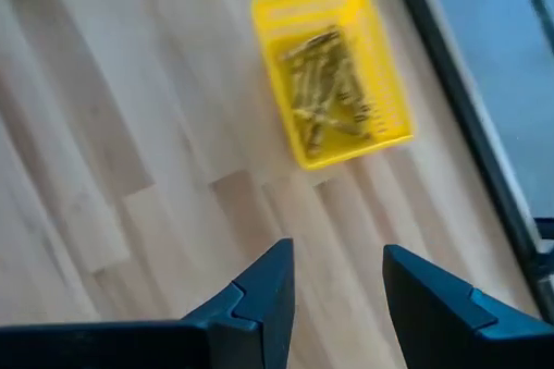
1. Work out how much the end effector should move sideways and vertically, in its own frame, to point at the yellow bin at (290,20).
left: 1.4 in, then up: 3.7 in
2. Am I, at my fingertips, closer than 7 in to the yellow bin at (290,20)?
no
